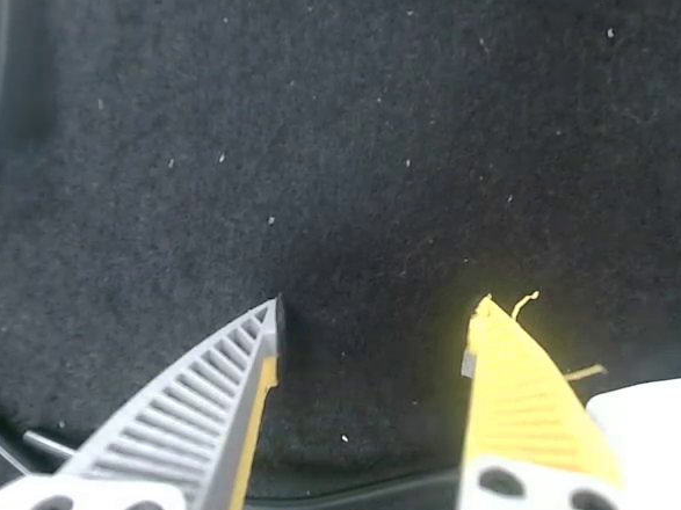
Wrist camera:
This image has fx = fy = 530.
Pixel (587,80) lies at roughly 12.3 cm from the camera.
Pixel (203,238) lies at roughly 11.8 cm from the camera.
Pixel (283,349) lies at roughly 12.2 cm from the camera.
